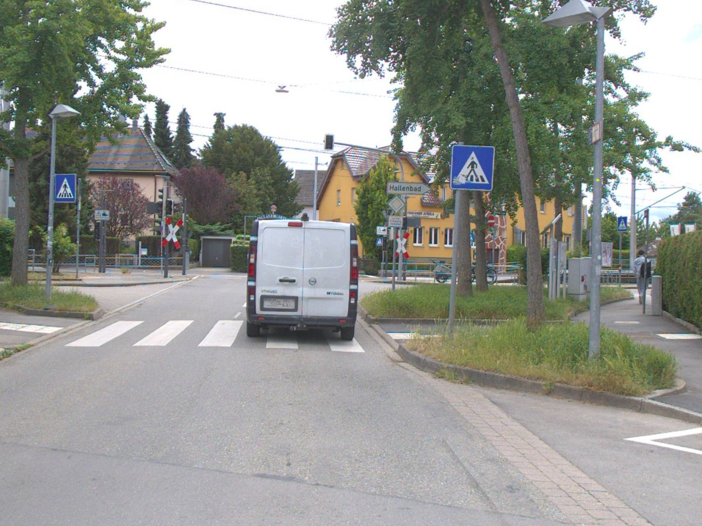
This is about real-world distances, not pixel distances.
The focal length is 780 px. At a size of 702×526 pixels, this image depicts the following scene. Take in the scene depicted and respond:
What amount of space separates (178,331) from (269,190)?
200ft

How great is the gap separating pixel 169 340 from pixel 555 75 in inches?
434

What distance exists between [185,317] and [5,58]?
6.63m

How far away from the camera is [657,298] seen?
2025cm

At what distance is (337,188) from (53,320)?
55971 mm

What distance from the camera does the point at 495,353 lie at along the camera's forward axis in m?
9.74

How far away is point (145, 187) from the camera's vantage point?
2581 inches

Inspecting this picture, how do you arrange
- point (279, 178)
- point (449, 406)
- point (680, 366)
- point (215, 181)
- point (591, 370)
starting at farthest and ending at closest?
point (279, 178) → point (215, 181) → point (680, 366) → point (591, 370) → point (449, 406)

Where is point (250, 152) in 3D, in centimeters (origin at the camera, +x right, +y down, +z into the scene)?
(-966, -1017, 7468)

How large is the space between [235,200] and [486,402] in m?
62.9

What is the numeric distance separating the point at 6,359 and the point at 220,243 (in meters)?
52.2

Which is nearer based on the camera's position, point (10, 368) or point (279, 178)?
point (10, 368)

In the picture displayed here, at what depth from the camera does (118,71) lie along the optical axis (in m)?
20.9

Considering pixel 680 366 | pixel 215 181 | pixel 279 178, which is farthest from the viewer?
pixel 279 178

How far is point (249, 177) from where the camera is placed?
72849 millimetres

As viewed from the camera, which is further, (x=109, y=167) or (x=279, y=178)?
(x=279, y=178)

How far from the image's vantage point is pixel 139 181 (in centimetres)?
6554

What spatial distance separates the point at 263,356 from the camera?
10853mm

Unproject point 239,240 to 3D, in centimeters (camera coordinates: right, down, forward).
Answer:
(-873, -168, 6046)

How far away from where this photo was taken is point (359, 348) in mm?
12287

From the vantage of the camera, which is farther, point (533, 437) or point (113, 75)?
point (113, 75)

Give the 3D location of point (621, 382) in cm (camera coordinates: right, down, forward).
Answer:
(275, 116, 806)

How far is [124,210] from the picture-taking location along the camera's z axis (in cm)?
6553
